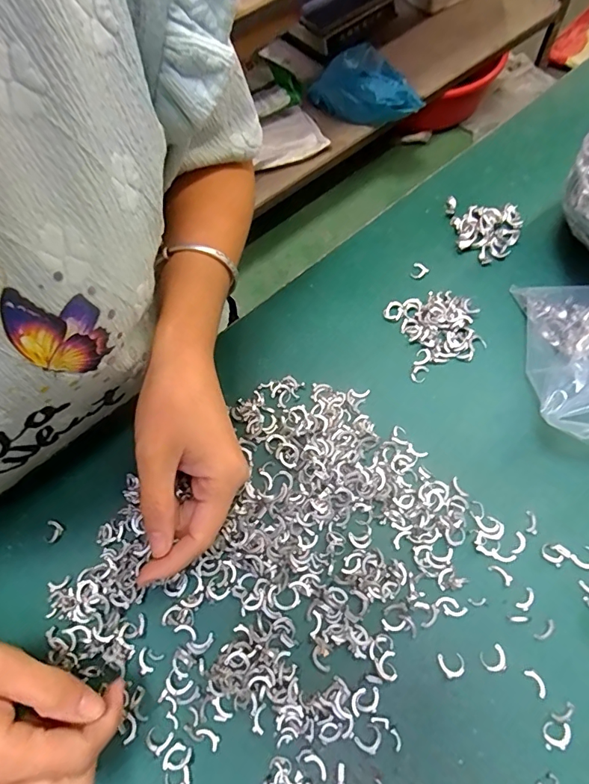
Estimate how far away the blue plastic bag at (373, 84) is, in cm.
115.4
